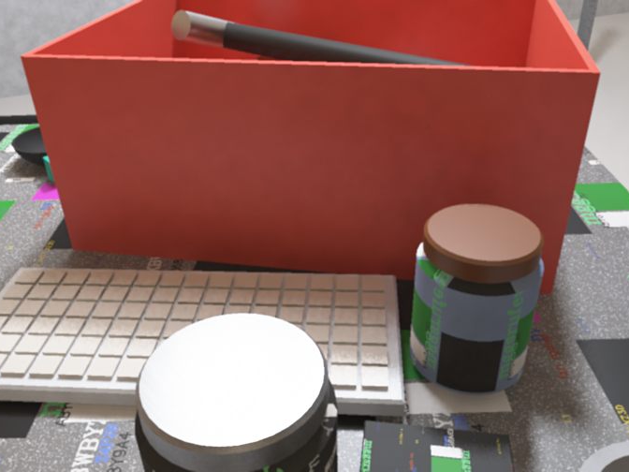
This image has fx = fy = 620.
The jar at <237, 400> sits 9.2 in from the camera.
From the lens, the keyboard at <136, 311> is about 17.2 in away.
The image puts the point at <153, 420> at a depth of 8.9 in.
The distance from the camera to the point at <560, 306> comes out to 18.1 in.
The point at <445, 346> sits 14.4 in from the camera.
Seen from the camera, the point at <455, 361> lies at a depth of 14.5 in.
In camera coordinates, the point at <613, 271> has a depth of 19.5 in.
